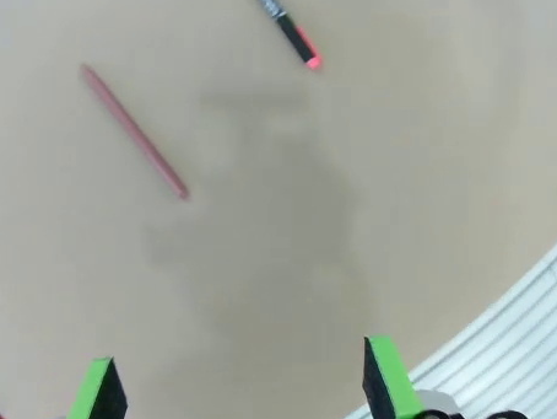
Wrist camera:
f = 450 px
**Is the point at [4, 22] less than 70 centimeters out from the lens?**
Yes.

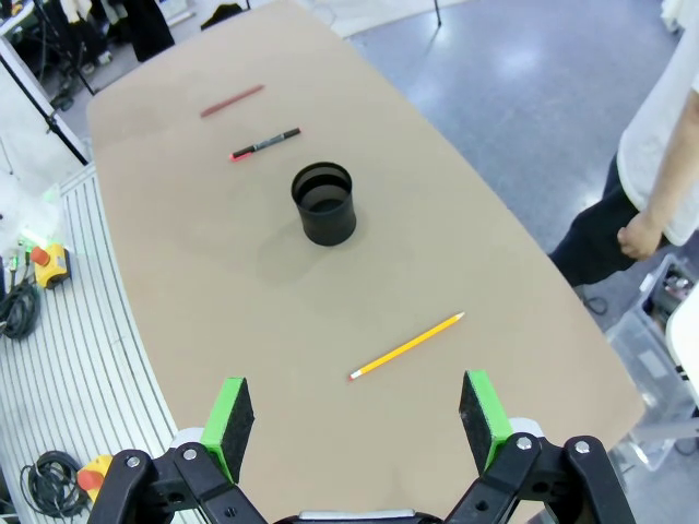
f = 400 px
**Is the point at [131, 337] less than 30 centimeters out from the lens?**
No.

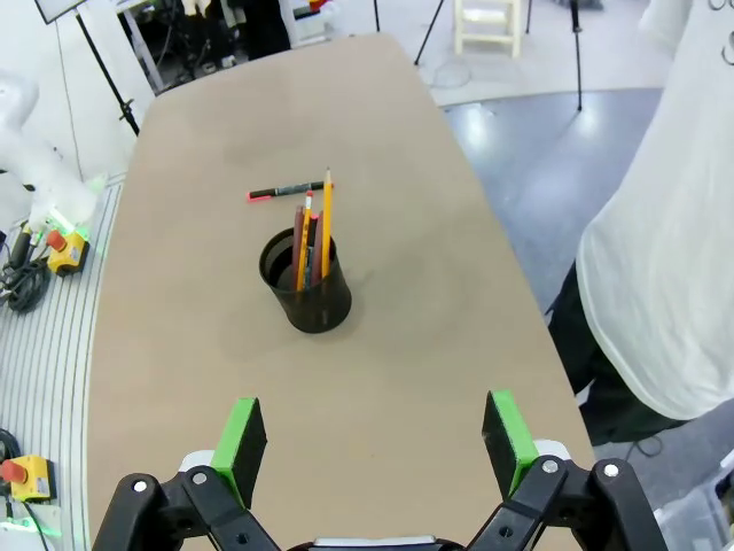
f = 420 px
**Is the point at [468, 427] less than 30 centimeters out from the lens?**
No.

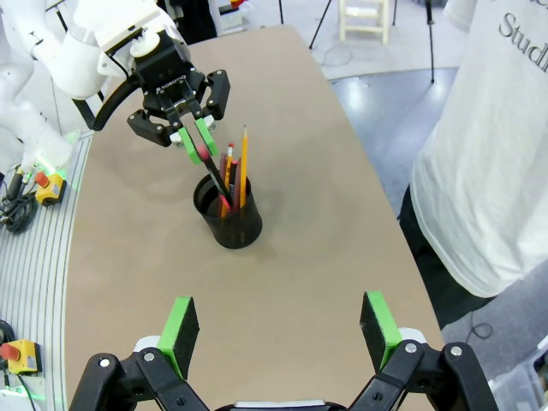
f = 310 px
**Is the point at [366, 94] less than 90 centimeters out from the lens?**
No.

